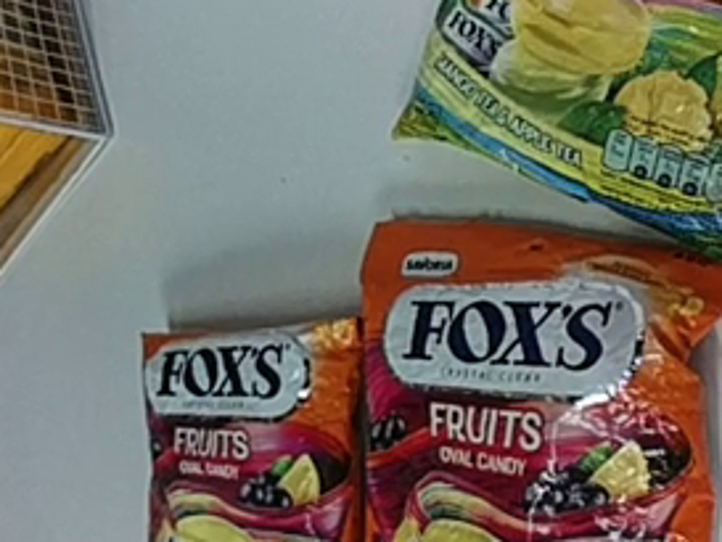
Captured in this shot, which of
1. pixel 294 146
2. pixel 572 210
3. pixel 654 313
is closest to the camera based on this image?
pixel 654 313

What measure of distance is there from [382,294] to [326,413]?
1.87 inches

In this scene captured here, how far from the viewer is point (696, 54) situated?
9.63 inches

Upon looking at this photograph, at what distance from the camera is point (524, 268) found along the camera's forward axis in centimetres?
27.6

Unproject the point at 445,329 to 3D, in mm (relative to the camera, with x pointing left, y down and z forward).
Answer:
(-27, 18, 284)

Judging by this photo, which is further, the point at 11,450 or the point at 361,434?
the point at 11,450

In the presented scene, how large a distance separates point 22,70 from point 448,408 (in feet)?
1.040

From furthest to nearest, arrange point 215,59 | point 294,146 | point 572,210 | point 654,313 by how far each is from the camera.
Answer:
point 215,59, point 294,146, point 572,210, point 654,313

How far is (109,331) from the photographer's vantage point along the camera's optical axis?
18.35 inches

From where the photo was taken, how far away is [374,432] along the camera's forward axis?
312 millimetres

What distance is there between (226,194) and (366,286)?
116 millimetres

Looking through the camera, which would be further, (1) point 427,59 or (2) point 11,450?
(2) point 11,450

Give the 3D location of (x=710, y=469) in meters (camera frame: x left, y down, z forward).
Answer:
(-0.103, 0.059, 0.252)

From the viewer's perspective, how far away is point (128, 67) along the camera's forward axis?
47.7 cm

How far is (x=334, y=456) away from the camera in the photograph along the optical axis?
1.044 feet

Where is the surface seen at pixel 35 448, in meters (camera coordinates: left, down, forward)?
(0.192, 0.107, 0.511)

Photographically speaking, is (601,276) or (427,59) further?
(427,59)

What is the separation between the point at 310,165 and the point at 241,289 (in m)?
0.065

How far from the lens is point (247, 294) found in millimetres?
394

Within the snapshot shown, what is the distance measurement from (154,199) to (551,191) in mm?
224

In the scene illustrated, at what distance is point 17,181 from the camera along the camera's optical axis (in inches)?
19.63

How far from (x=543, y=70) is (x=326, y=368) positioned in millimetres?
128

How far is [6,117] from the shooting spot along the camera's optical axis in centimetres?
44.4
